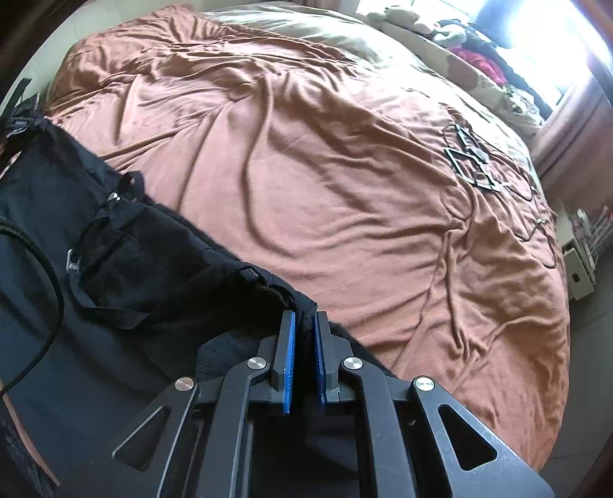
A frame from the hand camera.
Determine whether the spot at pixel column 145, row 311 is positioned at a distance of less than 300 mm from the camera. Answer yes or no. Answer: Yes
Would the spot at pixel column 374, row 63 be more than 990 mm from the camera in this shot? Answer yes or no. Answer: No
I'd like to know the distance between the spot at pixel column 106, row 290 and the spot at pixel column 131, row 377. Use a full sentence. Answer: Going straight from the spot at pixel column 106, row 290 to the spot at pixel column 131, row 377 covers 70 mm.
